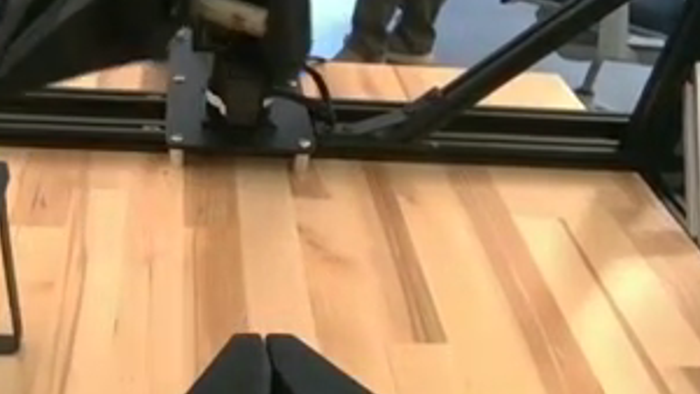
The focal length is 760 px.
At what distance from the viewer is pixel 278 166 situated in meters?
0.661

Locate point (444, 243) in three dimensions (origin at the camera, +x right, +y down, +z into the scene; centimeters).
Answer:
(7.0, 3.7, 60.8)

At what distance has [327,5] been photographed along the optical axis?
9.150 ft

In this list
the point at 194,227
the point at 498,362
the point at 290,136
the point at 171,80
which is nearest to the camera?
the point at 498,362

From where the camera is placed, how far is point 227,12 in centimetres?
31.6

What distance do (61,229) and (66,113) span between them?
0.494ft

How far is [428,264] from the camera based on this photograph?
58.6cm

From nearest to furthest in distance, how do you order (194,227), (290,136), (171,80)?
(194,227) → (290,136) → (171,80)

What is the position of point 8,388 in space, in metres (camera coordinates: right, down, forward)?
(-0.204, 0.115, 0.420)

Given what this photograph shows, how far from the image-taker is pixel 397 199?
0.649m

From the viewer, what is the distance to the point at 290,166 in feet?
2.176

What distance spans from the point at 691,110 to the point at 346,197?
28.8cm

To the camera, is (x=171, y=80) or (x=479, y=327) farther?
(x=171, y=80)

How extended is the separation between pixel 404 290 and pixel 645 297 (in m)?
0.179

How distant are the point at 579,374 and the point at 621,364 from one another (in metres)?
0.033

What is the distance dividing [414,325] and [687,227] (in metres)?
0.280

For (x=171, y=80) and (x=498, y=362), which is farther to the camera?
(x=171, y=80)

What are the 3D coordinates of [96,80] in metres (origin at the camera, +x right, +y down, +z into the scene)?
(-0.247, -0.115, 0.717)

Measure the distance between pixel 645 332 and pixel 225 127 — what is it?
35.6cm

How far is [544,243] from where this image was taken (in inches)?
24.79

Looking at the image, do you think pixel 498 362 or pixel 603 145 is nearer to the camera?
pixel 498 362

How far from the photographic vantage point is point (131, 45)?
0.331 m

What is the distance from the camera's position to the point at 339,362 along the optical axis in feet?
1.605
